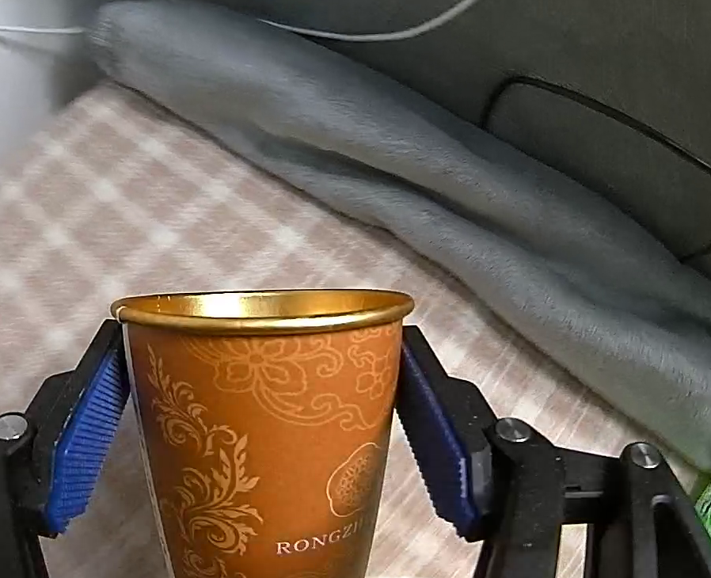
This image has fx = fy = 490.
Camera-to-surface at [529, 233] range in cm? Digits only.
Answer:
20.8
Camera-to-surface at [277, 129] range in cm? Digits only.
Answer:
22.9
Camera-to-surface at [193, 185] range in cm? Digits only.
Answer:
24.6
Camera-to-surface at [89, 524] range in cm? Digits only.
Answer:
17.8
